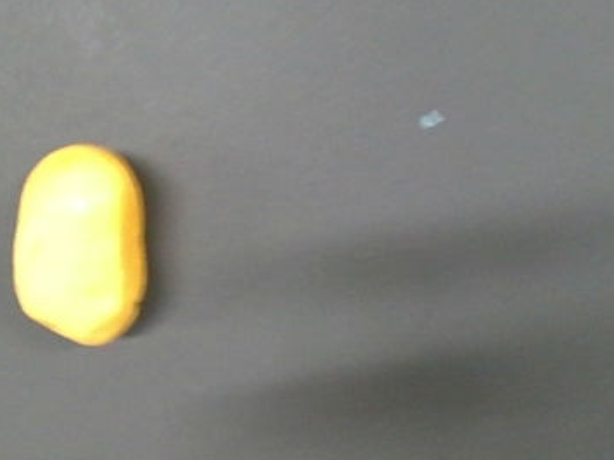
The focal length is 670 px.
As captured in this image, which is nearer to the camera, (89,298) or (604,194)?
(89,298)

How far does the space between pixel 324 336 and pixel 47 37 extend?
199 mm

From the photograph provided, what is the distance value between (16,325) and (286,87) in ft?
0.611

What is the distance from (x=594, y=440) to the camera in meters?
0.370

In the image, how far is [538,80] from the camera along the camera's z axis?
1.111 ft

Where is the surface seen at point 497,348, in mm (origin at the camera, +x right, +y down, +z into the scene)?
(103, 65, 360)

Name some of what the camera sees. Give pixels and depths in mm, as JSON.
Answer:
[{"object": "potato", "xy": [78, 242], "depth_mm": 306}]

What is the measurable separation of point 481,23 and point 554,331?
0.163 m

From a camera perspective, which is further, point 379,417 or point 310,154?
point 379,417

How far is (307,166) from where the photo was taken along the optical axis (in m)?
0.341

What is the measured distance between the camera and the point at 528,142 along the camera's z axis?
1.126 feet

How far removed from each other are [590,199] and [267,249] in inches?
6.63

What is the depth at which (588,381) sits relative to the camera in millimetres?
365

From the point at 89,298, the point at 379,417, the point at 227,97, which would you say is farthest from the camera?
the point at 379,417

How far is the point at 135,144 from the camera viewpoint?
0.336m

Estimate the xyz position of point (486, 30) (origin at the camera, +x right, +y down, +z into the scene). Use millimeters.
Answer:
(86, -95, 334)

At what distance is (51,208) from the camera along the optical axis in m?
0.304

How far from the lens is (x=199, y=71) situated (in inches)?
13.07
